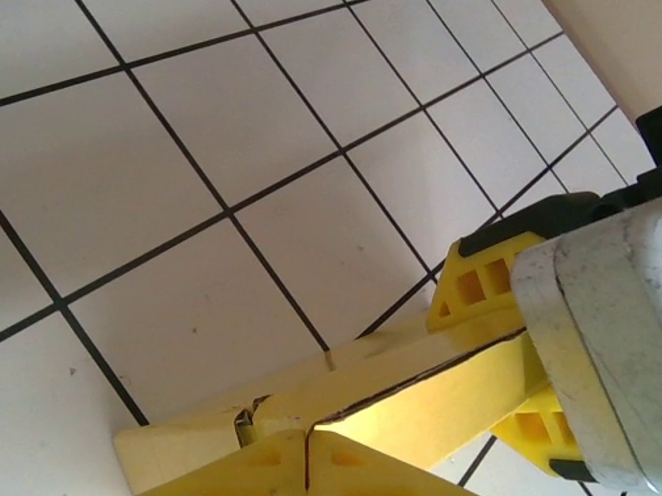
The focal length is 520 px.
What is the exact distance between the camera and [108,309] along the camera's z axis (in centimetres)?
23.0

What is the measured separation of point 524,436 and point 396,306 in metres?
0.161

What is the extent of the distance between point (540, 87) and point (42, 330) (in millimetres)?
487

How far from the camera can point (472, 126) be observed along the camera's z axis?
43.5cm

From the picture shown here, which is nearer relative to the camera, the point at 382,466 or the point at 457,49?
the point at 382,466

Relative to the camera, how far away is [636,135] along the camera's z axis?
0.592 metres

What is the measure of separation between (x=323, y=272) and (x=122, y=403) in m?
0.131

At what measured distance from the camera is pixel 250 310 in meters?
0.267

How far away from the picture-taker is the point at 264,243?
0.288 meters

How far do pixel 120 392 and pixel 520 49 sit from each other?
491 millimetres

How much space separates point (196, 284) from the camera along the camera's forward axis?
0.257 m

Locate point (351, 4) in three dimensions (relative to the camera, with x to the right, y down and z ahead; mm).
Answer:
(15, -190, 415)

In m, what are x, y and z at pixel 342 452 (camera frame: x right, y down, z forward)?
(0.002, 0.033, 0.082)

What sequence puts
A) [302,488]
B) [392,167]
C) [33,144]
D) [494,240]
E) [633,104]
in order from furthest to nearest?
[633,104]
[392,167]
[33,144]
[494,240]
[302,488]

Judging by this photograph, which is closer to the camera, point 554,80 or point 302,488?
point 302,488

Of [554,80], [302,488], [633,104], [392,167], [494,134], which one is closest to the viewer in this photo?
[302,488]

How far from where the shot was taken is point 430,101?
42.0 centimetres

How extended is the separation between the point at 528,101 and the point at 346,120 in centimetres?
22.6

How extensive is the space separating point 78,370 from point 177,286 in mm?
61

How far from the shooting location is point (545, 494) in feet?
1.062

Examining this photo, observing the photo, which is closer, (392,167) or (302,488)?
(302,488)

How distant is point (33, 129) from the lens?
24.4 cm

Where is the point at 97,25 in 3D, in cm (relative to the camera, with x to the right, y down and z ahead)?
(-13.1, -12.5, 28.6)
